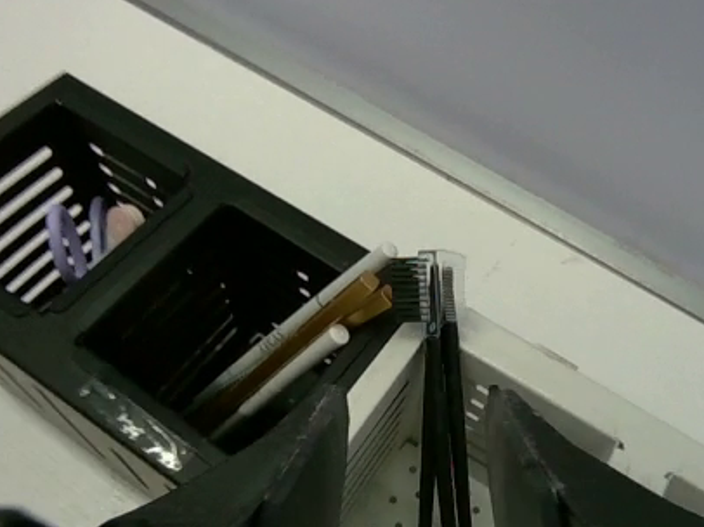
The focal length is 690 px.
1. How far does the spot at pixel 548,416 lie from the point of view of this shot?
The spot at pixel 548,416 sits about 23cm away.
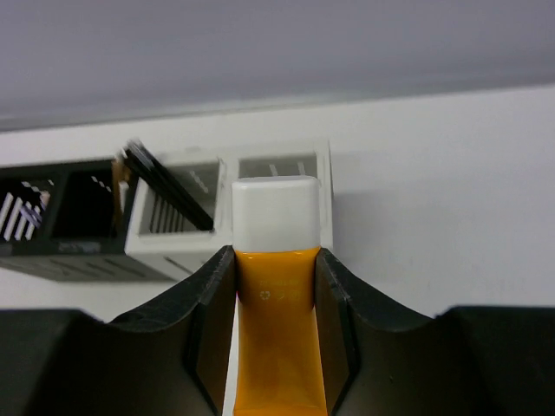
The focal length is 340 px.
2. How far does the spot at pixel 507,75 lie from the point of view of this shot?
The spot at pixel 507,75 sits about 46cm away.
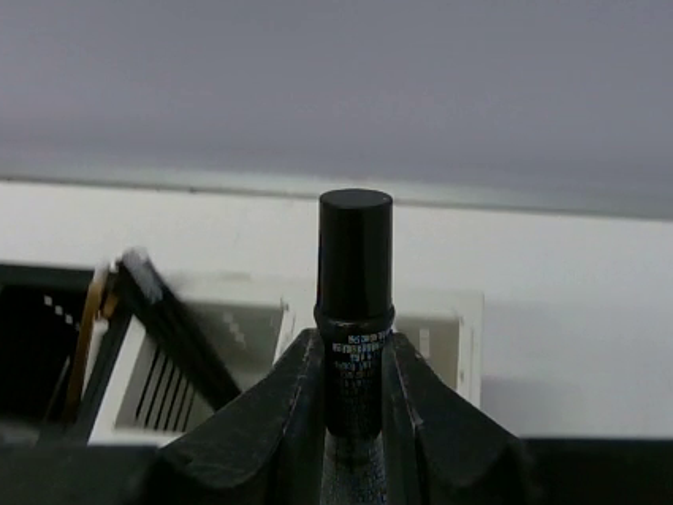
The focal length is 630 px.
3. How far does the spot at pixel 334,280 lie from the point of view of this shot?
The spot at pixel 334,280 sits about 13cm away.
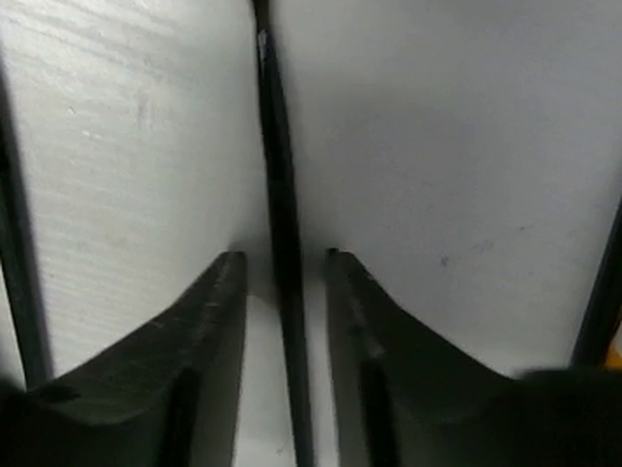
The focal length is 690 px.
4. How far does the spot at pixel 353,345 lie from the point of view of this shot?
The spot at pixel 353,345 sits about 9cm away.
